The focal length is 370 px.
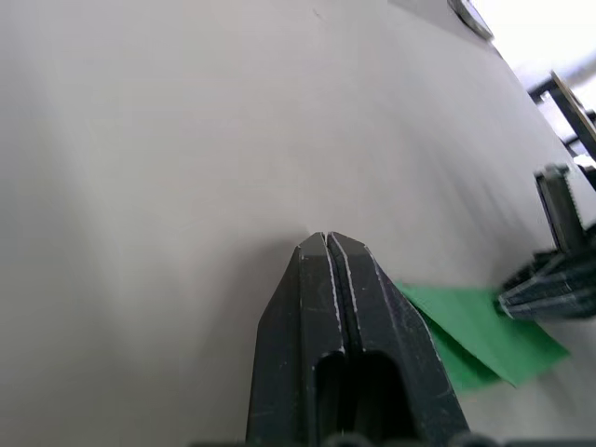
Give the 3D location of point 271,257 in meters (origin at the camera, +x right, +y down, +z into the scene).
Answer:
(-0.007, 0.010, 0.099)

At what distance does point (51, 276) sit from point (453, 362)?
0.113 metres

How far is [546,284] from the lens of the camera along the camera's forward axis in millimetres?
159

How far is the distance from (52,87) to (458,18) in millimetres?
573

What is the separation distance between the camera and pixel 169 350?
2.86 inches

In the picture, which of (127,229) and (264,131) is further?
(264,131)

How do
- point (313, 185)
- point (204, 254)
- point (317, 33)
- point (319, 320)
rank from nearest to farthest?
point (319, 320) < point (204, 254) < point (313, 185) < point (317, 33)

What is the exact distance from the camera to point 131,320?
72 millimetres

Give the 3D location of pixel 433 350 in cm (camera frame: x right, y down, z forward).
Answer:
(2.3, 2.1, 6.0)

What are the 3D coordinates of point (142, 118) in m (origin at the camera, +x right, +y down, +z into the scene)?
(-0.041, -0.027, 0.097)

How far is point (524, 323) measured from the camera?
164mm

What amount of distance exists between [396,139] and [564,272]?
9.8cm

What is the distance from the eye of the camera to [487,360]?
127mm

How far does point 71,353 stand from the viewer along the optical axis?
6.6 cm

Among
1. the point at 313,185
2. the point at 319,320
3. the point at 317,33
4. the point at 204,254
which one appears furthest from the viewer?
the point at 317,33

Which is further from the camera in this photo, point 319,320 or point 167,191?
point 167,191

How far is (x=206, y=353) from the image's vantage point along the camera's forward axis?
7.6 cm

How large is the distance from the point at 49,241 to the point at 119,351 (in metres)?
0.026

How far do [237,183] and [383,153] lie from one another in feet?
0.276

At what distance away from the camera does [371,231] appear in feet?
0.416

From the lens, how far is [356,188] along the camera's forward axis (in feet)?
0.439
